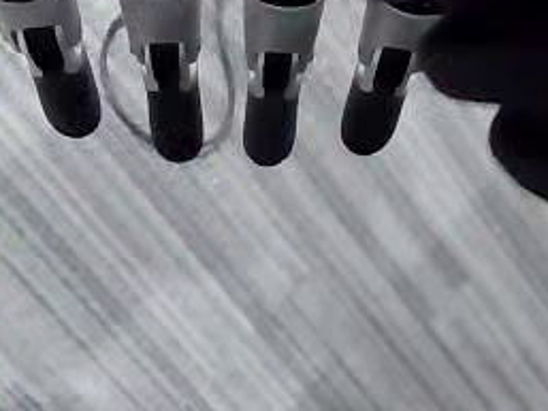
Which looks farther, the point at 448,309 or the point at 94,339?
the point at 448,309

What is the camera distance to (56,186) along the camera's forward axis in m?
0.606

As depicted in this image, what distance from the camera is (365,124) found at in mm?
165

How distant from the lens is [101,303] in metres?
0.607

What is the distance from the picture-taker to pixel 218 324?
25.96 inches

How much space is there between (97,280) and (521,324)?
1.891ft

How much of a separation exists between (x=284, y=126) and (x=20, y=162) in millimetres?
483

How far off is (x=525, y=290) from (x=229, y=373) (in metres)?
0.459

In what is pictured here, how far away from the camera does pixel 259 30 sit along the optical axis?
143 mm

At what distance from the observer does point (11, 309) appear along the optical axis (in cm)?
57.0

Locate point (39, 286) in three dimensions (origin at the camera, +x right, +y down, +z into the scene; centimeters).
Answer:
(-21.3, 7.5, 58.4)

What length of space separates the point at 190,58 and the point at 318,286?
58.2 cm

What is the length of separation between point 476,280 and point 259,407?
0.353 meters

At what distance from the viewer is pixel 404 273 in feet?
2.568

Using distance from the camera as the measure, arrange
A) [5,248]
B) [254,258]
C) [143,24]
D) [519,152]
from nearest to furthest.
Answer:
1. [519,152]
2. [143,24]
3. [5,248]
4. [254,258]

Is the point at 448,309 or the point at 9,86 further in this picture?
the point at 448,309

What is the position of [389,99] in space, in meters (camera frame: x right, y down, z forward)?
(0.027, -0.025, 0.151)

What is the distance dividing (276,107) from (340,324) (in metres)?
0.590

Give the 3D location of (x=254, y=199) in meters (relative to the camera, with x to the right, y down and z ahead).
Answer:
(-0.022, -0.006, 0.702)

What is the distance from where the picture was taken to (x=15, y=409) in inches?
21.98

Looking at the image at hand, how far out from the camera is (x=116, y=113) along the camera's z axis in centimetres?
64.4

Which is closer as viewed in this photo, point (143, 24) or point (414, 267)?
point (143, 24)

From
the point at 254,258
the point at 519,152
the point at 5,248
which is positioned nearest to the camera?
the point at 519,152
